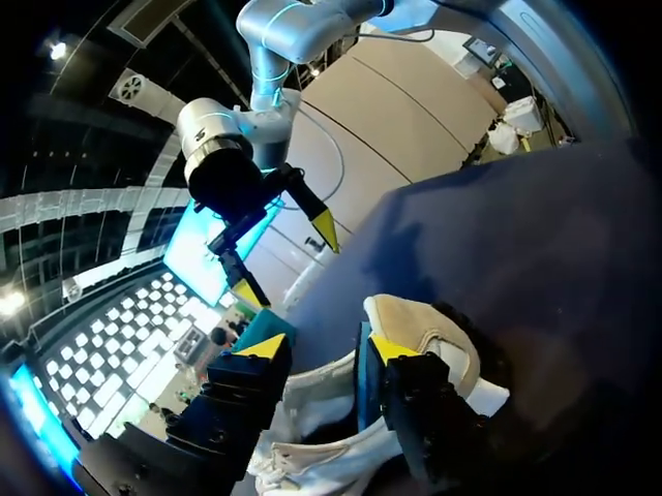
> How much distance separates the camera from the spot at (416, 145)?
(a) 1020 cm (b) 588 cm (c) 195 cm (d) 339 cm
(c)
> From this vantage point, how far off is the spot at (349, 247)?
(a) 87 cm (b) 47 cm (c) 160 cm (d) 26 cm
(a)
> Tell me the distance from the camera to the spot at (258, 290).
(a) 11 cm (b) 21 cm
(b)
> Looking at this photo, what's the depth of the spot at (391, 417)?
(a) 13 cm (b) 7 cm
(b)
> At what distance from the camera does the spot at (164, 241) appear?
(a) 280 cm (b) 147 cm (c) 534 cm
(c)
